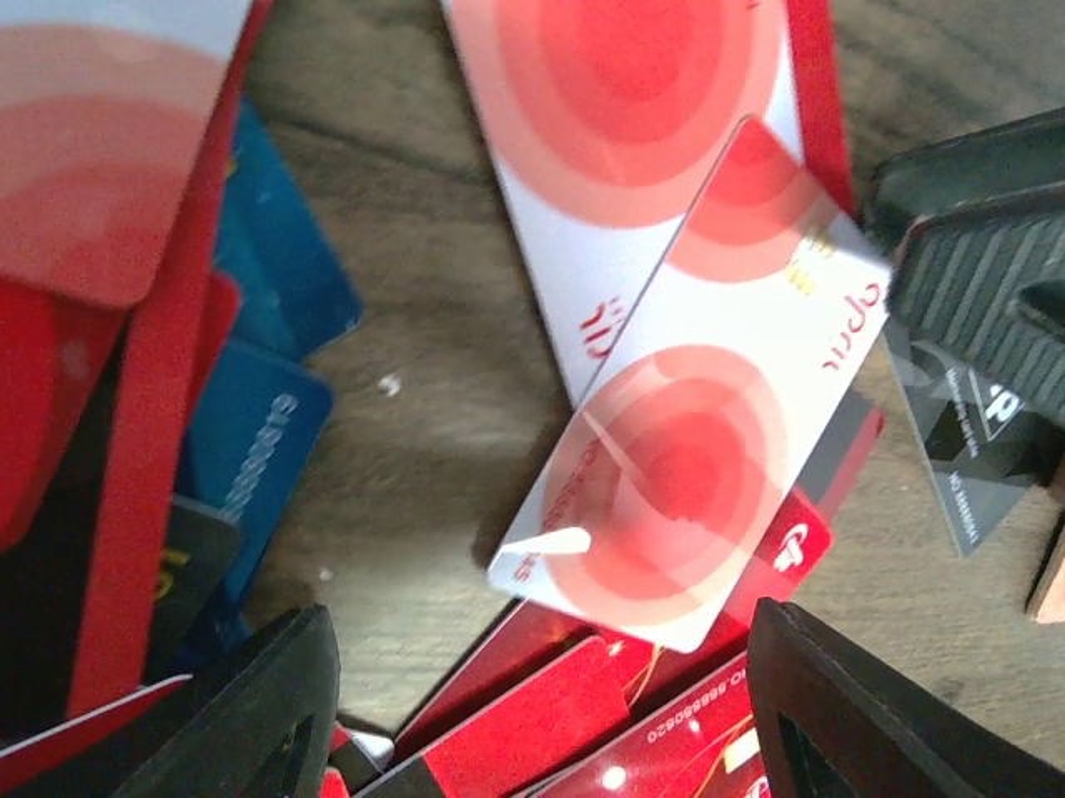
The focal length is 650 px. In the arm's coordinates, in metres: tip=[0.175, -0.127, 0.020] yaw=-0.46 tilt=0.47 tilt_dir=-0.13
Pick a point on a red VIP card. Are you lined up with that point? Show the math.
Red VIP card: at (163, 325)
Spot straight below the gripper: (505, 593)
Offset right in the image ≈ -0.041 m
Offset up in the image ≈ 0.050 m
Image right, in the arm's axes = (cos(yaw), sin(yaw)) = (cos(-0.46), sin(-0.46)) = (0.896, -0.444)
Image up, in the arm's axes = (-sin(yaw), cos(yaw)) = (0.444, 0.896)
Move = offset right × image right + offset up × image up = -0.041 × (0.896, -0.444) + 0.050 × (0.444, 0.896) = (-0.015, 0.063) m
Target = tip + move = (0.175, -0.127) + (-0.015, 0.063) = (0.160, -0.064) m
Distance to move = √((-0.015)² + 0.063²) = 0.065 m
Lined up (within 0.02 m)? 0.065 ≥ 0.02, so no
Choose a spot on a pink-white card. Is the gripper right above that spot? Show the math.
Pink-white card: at (741, 348)
Spot straight below the gripper: (505, 593)
Offset right in the image ≈ 0.047 m
Offset up in the image ≈ 0.037 m
Image right, in the arm's axes = (cos(yaw), sin(yaw)) = (cos(-0.46), sin(-0.46)) = (0.896, -0.444)
Image up, in the arm's axes = (-sin(yaw), cos(yaw)) = (0.444, 0.896)
Move = offset right × image right + offset up × image up = 0.047 × (0.896, -0.444) + 0.037 × (0.444, 0.896) = (0.059, 0.012) m
Target = tip + move = (0.175, -0.127) + (0.059, 0.012) = (0.234, -0.115) m
Distance to move = √(0.059² + 0.012²) = 0.060 m
Lined up (within 0.02 m)? 0.060 ≥ 0.02, so no
